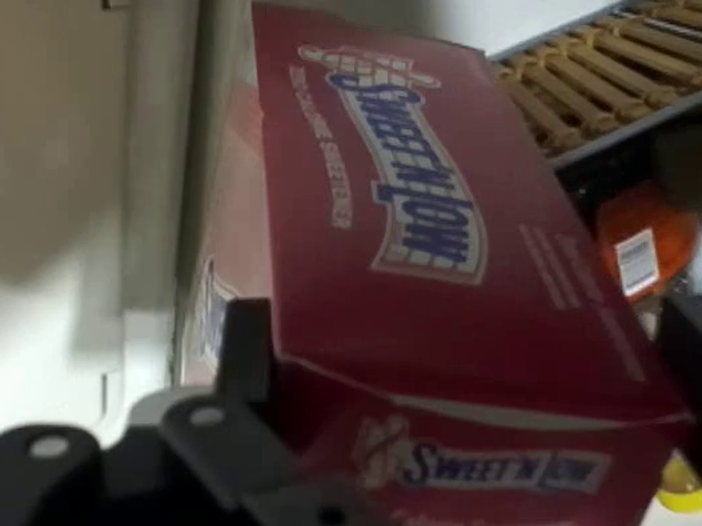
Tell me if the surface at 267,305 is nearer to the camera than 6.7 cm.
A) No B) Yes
A) No
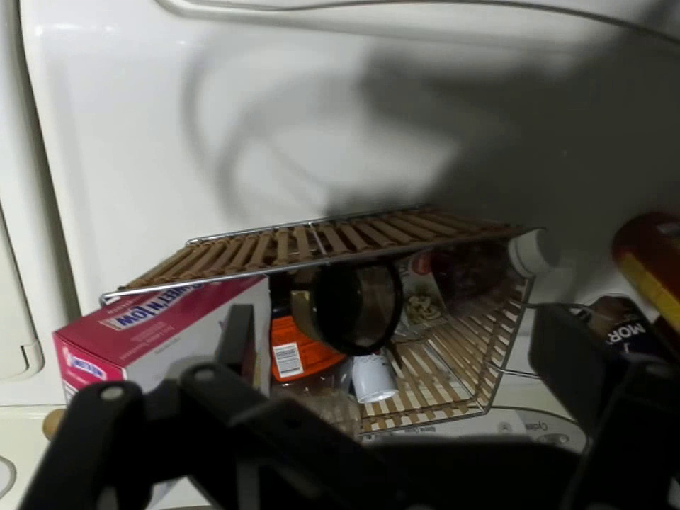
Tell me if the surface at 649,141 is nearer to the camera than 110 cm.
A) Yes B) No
A) Yes
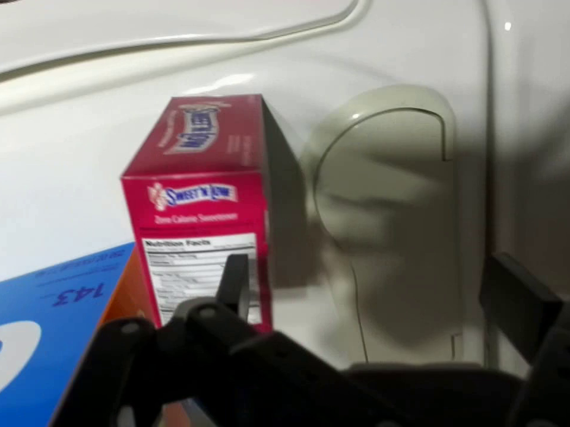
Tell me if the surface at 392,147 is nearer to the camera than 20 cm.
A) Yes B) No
B) No
